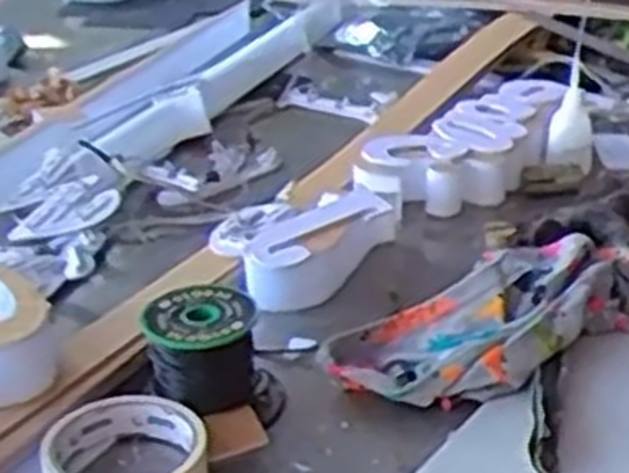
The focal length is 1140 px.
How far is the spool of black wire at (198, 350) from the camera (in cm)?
69.4
